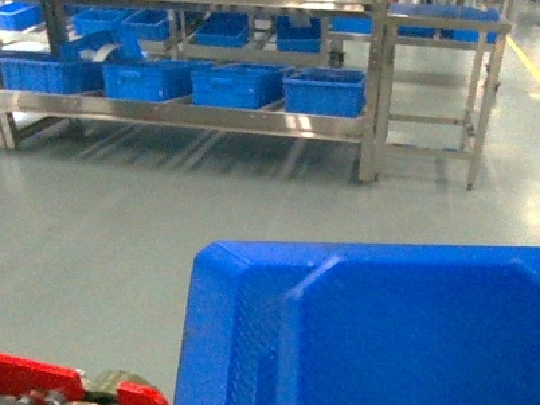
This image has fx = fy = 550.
<question>How much distance lies between the spot at pixel (x=300, y=93) and the spot at pixel (x=294, y=88), point to point, in centimeters? No need to be exact.</question>
<answer>3 cm</answer>
<question>Distance of the spot at pixel (x=300, y=93) from the lens, in centimeters? No need to be exact.</question>
<answer>255 cm</answer>
<question>how far away is the spot at pixel (x=512, y=349) from the camera in this shot
In centimeters, please. No need to be exact.</question>
<answer>6 cm</answer>
<question>I'm trying to figure out if the spot at pixel (x=474, y=365) or the spot at pixel (x=89, y=390) is closer to the camera. Which?</question>
<answer>the spot at pixel (x=474, y=365)</answer>
<question>please estimate depth for the spot at pixel (x=272, y=358)
In centimeters, please. No need to be exact.</question>
<answer>6 cm</answer>
<question>Which of these is closer to the viewer: the spot at pixel (x=434, y=295) or the spot at pixel (x=294, y=88)?</question>
<answer>the spot at pixel (x=434, y=295)</answer>
<question>In the actual world, the spot at pixel (x=272, y=358) is how far from the spot at pixel (x=434, y=295), in centimeters? No need to be exact.</question>
<answer>2 cm</answer>
<question>How far from the spot at pixel (x=89, y=390) is the spot at pixel (x=512, y=349), in centimeters? No need to be exact.</question>
<answer>40 cm</answer>
